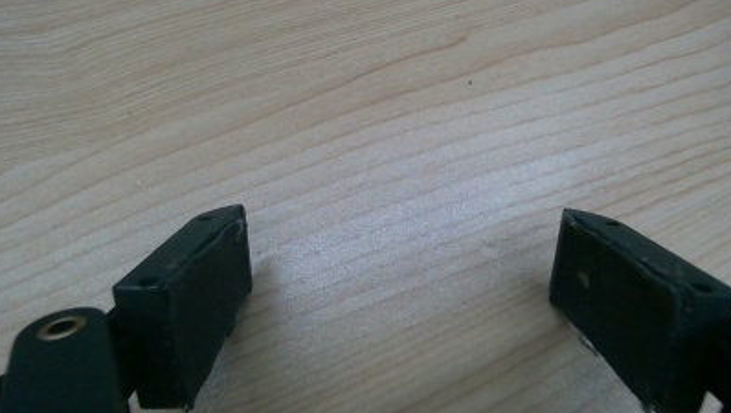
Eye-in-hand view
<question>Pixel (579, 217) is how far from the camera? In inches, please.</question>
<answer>3.4 inches.</answer>
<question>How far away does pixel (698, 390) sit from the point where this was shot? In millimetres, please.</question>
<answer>64 millimetres.</answer>
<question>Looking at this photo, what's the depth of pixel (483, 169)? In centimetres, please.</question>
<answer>12.6 centimetres.</answer>
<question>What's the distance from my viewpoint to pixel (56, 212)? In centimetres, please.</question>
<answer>11.7 centimetres.</answer>
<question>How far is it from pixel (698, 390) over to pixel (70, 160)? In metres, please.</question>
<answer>0.165 metres.</answer>
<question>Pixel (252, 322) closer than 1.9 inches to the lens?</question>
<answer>No.</answer>
